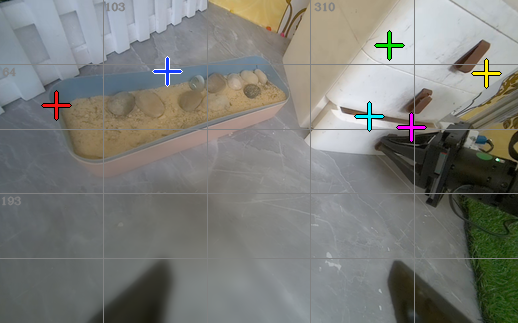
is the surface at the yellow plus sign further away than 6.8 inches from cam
yes
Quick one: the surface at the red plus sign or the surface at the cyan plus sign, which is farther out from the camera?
surface at the cyan plus sign
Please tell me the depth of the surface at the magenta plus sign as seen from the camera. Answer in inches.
14.0
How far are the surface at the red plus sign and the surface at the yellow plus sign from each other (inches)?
20.6
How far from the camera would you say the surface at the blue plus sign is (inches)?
10.6
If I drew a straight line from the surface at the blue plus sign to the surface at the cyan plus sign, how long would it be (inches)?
11.6
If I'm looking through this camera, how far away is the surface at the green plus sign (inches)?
9.0
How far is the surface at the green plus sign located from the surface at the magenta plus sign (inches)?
7.3
